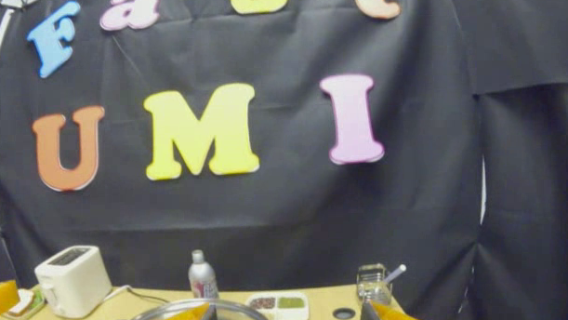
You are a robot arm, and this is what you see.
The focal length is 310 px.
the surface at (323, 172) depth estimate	79.6 cm
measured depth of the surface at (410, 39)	78.9 cm
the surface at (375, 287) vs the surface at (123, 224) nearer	the surface at (375, 287)
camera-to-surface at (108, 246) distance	80.3 cm
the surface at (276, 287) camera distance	79.6 cm
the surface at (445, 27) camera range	79.5 cm
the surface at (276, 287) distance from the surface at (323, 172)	40.2 cm
